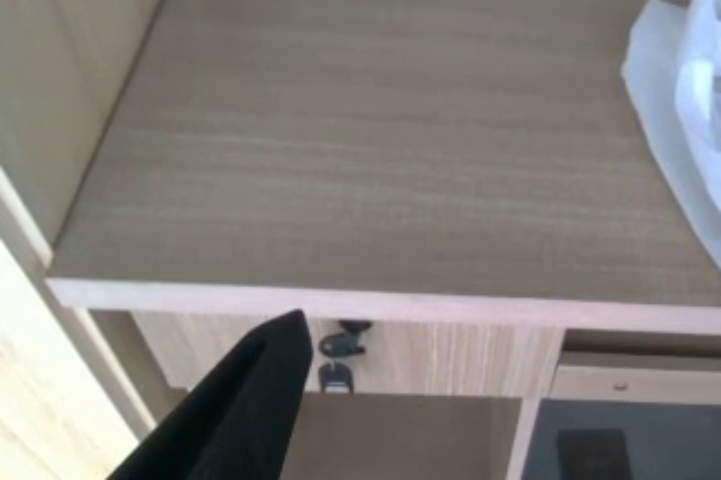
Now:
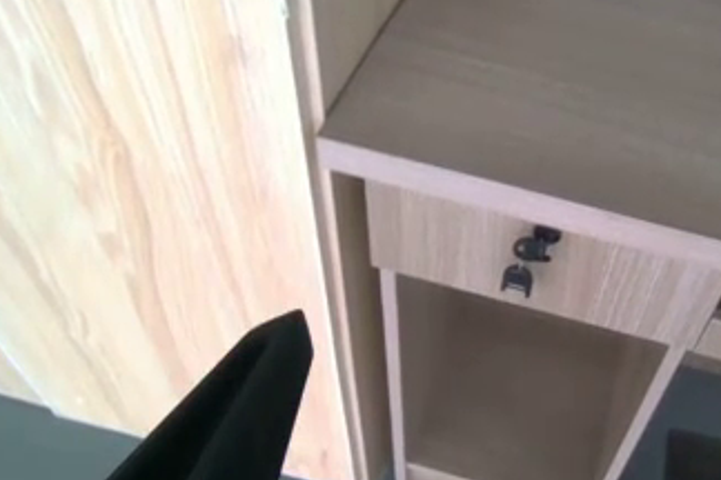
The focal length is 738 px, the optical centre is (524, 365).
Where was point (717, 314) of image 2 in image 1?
[562, 360]
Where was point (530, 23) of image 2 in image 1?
[287, 77]
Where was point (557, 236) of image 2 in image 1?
[367, 324]
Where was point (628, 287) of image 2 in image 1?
[460, 355]
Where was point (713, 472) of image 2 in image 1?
[608, 464]
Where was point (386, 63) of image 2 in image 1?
[119, 163]
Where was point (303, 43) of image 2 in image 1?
out of view
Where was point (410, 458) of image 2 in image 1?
out of view
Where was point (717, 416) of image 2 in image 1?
[601, 406]
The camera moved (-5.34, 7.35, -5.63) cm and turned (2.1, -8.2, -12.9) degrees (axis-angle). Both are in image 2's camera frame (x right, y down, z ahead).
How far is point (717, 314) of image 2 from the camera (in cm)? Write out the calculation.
Match in image 1: (562, 360)
Lens distortion: small
With the camera's turn undone = (562, 360) rotated by (-2.1, 8.2, 12.9) degrees = (666, 408)
Disparity in y = 408 - 314 = 94 px
Pixels from centre = 408 - 365 = 43 px
Depth = (focal length × move down - pixels from centre × move ahead) / disparity = (738 × 7.35 - 43 × (-5.63)) / 94 = (5424.3 - (-242.09)) / 94 = 5666.39 / 94 = 60.3 cm
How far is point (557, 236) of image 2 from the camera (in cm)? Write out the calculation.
Match in image 1: (367, 324)
Lens distortion: small
With the camera's turn undone = (367, 324) rotated by (-2.1, 8.2, 12.9) degrees = (484, 330)
Disparity in y = 330 - 236 = 94 px
Pixels from centre = 330 - 365 = -35 px
Depth = (focal length × move down - pixels from centre × move ahead) / disparity = (738 × 7.35 - (-35) × (-5.63)) / 94 = (5424.3 - 197.05) / 94 = 5227.25 / 94 = 55.6 cm
